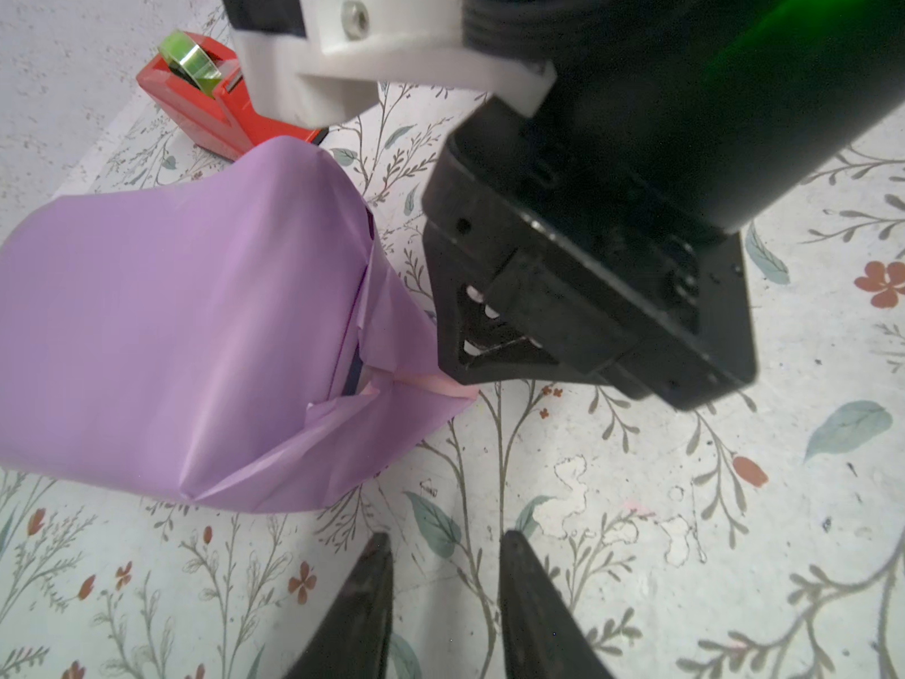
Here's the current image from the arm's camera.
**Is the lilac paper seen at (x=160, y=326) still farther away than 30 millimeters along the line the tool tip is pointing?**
Yes

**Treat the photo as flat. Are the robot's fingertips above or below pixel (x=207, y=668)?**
Above

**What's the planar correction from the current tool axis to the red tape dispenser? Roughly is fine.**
Left by 194 millimeters, then up by 118 millimeters

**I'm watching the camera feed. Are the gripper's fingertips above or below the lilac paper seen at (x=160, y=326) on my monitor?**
Below

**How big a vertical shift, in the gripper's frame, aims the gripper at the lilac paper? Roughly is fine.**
Up by 30 millimeters

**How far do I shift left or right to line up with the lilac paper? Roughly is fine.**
Left by 104 millimeters

